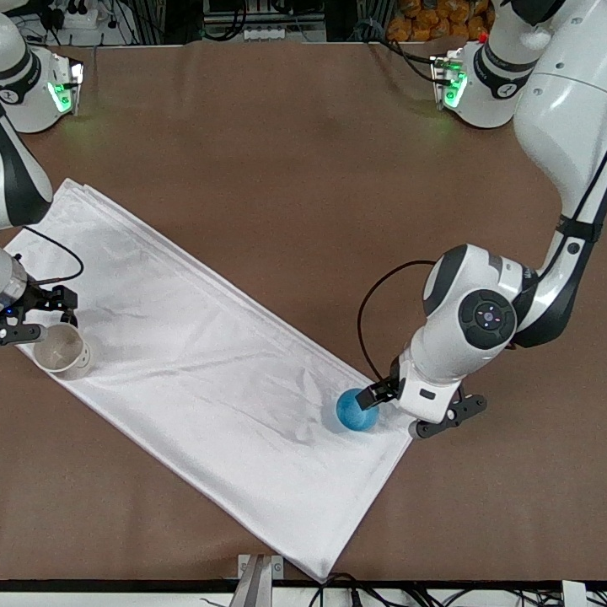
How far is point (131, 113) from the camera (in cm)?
128.3
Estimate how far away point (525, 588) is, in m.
0.944
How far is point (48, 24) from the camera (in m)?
2.233
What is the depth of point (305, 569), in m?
0.938
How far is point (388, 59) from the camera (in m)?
1.319
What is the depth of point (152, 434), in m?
1.032
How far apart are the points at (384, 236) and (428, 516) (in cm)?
54.7
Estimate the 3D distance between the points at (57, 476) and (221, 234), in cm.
57.0
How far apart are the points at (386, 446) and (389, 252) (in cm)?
39.4
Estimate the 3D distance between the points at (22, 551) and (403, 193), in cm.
101.7
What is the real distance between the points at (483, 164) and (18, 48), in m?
1.004
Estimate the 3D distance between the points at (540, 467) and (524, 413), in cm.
9.8
